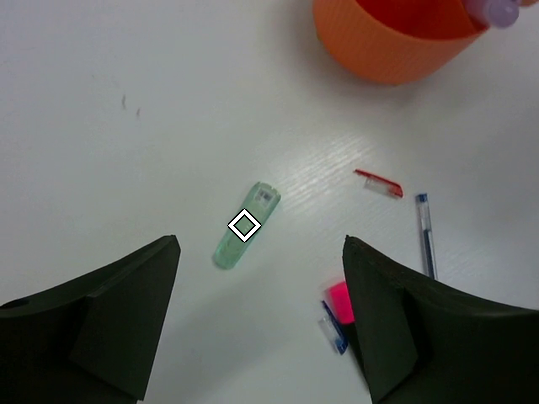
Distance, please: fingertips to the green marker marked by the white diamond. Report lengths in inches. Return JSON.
{"result_in": 5.8}
